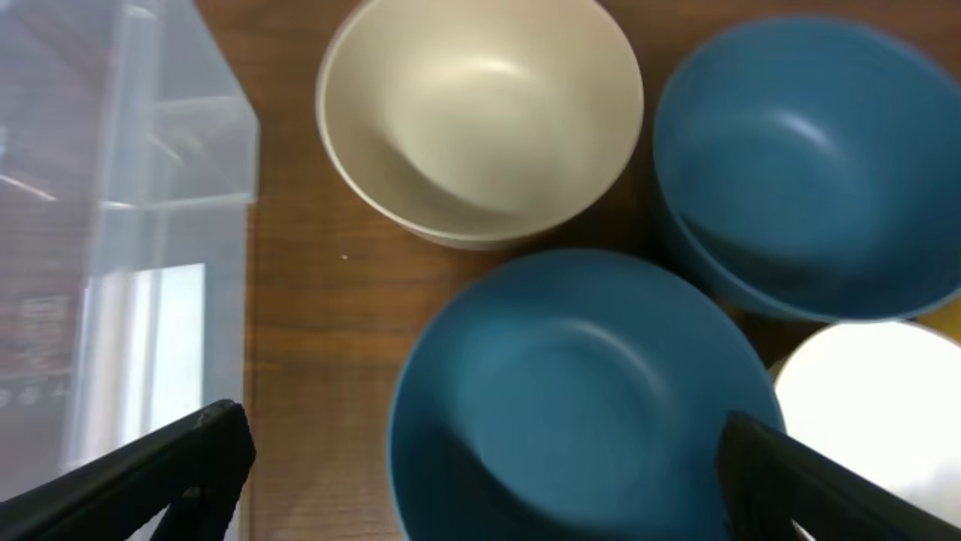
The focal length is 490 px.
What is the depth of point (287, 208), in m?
0.303
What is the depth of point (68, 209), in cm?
29.5
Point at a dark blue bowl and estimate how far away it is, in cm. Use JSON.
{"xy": [578, 392], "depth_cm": 26.9}
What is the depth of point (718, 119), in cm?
30.7
